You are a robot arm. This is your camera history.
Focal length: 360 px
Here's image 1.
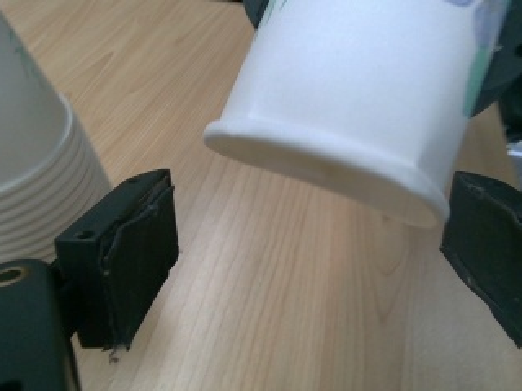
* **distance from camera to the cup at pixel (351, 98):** 0.06 metres
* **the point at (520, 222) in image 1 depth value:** 0.07 metres
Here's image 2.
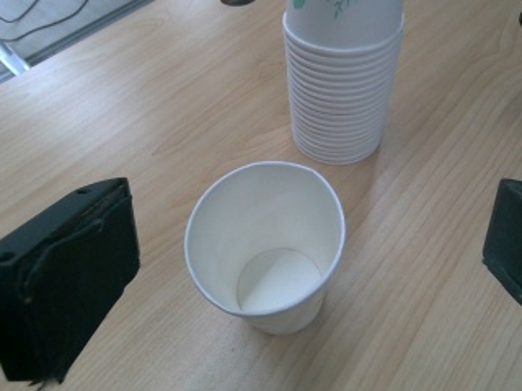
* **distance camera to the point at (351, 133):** 0.24 metres
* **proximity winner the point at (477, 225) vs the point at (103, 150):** the point at (477, 225)
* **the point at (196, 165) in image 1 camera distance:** 0.27 metres
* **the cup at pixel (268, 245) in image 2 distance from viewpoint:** 0.23 metres
